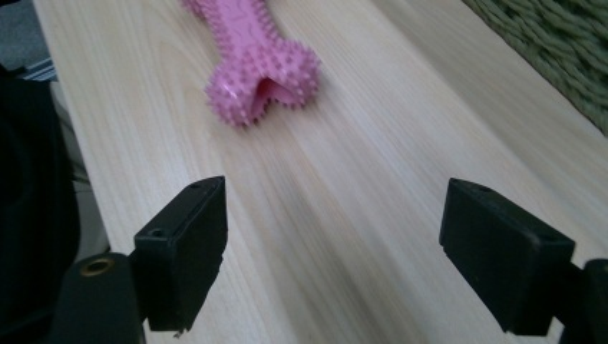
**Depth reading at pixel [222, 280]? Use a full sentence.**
In this image, the depth of pixel [222, 280] is roughly 142 millimetres.

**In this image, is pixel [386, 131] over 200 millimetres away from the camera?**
no

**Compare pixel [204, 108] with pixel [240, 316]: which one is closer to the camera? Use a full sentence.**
Of pixel [204, 108] and pixel [240, 316], the one in front from the camera's view is pixel [240, 316].

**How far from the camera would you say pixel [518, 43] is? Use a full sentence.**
The range from the camera to pixel [518, 43] is 166 millimetres.

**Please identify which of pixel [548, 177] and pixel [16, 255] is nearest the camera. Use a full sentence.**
In the depth comparison of pixel [548, 177] and pixel [16, 255], the closer one is pixel [548, 177].

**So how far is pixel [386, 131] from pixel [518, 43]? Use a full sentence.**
The segment joining pixel [386, 131] and pixel [518, 43] has a length of 87 millimetres.

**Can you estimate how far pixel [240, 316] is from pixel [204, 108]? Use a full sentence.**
The 3D distance between pixel [204, 108] and pixel [240, 316] comes to 111 millimetres.

